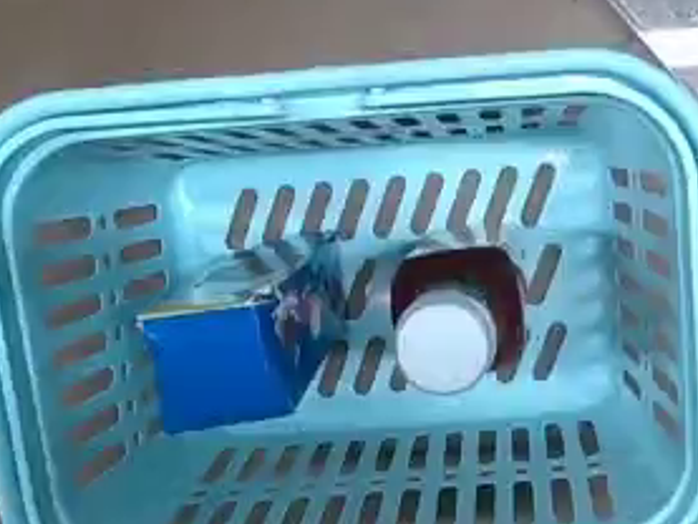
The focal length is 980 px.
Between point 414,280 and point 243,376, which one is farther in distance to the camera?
point 414,280

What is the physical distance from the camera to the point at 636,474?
0.461m

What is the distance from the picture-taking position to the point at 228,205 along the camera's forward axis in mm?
593

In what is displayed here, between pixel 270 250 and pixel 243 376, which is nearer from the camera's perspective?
pixel 243 376

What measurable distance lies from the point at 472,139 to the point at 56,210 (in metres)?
0.227

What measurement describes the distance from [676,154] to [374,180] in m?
0.227

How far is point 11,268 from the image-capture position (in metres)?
0.445

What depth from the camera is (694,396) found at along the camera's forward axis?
396mm

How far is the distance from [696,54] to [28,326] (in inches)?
14.84

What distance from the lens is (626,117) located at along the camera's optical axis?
41.2 centimetres

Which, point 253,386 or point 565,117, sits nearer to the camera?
point 253,386

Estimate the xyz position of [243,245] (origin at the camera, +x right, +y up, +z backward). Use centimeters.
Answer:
(-6.0, 0.9, -59.5)

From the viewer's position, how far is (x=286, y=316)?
44.0cm

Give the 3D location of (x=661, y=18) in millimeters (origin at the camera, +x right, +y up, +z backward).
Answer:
(177, 139, -541)

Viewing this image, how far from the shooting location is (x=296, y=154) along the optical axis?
58.3cm

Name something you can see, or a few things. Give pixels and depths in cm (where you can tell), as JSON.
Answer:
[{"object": "bright blue pack", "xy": [228, 361], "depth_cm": 40.9}, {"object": "turquoise slotted basket", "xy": [346, 149]}]

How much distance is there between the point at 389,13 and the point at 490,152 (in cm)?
9.7

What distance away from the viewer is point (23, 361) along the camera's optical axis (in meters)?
0.448
